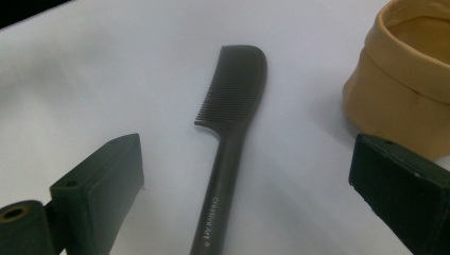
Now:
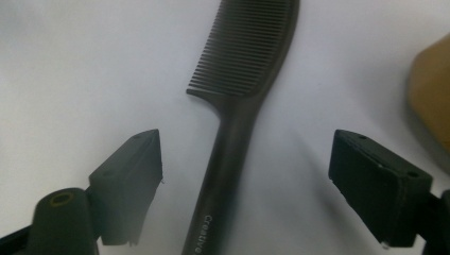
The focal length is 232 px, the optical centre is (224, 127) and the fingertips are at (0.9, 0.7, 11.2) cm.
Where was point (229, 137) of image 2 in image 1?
[226, 152]
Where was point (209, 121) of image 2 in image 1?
[211, 145]
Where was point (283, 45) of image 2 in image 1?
[260, 87]
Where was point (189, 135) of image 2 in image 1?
[196, 155]
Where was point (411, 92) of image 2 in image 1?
[345, 109]
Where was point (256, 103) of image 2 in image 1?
[244, 126]
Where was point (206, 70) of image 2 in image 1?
[208, 107]
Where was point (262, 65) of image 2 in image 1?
[247, 98]
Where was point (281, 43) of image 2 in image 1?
[258, 85]
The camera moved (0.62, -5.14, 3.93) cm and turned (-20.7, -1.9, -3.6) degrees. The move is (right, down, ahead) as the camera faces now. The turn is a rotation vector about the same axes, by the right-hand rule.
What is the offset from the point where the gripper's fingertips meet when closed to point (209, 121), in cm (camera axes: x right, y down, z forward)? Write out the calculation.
In image 1: (211, 145)
Lens distortion: small
Without the rotation = (211, 145) rotated by (20.7, 1.9, 3.6) degrees = (220, 59)
Shift in y = 59 - 121 = -62 px
Pixels from centre = 59 - 127 = -68 px
Depth = (focal length · move down - pixels from centre · move ahead) / shift = (232 · (-5.14) - (-68) · 3.93) / (-62) = (-1192.48 - (-267.24)) / (-62) = -925.24 / (-62) = 14.9 cm
Right of the camera = (x - centre x) · depth / focal length = (209 - 224) · 14.9 / 232 = -1.0 cm
Down from the camera = (y - centre y) · depth / focal length = (121 - 127) · 14.9 / 232 = -0.4 cm
From the fingertips = (right, down, depth) - fingertips = (-1.0, -0.4, 14.9) - (0.9, 0.7, 11.2) = (-1.9, -1.1, 3.7) cm
Between the fingers? no
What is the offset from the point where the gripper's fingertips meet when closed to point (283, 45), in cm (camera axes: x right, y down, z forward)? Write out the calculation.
In image 1: (260, 87)
Lens distortion: small
Without the rotation = (260, 87) rotated by (20.7, 1.9, 3.6) degrees = (279, -7)
Shift in y = -7 - 45 = -52 px
Pixels from centre = -7 - 127 = -134 px
Depth = (focal length · move down - pixels from centre · move ahead) / shift = (232 · (-5.14) - (-134) · 3.93) / (-52) = (-1192.48 - (-526.62)) / (-52) = -665.86 / (-52) = 12.8 cm
Right of the camera = (x - centre x) · depth / focal length = (283 - 224) · 12.8 / 232 = 3.3 cm
Down from the camera = (y - centre y) · depth / focal length = (45 - 127) · 12.8 / 232 = -4.5 cm
From the fingertips = (right, down, depth) - fingertips = (3.3, -4.5, 12.8) - (0.9, 0.7, 11.2) = (2.4, -5.2, 1.6) cm
Between the fingers? no
